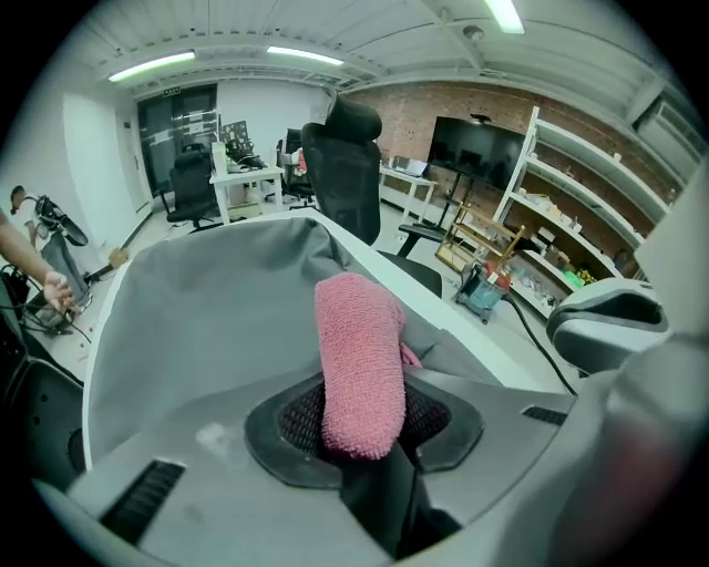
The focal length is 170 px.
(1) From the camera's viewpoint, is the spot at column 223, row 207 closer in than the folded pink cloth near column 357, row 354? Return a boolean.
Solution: False
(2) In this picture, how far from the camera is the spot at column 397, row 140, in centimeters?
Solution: Approximately 261.5 centimeters
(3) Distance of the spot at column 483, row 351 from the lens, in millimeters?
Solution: Approximately 209 millimeters
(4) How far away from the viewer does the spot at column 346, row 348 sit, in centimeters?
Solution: Approximately 8.2 centimeters
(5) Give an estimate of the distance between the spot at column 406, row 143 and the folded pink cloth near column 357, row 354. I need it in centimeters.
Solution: Approximately 368.4 centimeters
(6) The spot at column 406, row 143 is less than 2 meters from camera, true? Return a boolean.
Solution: False
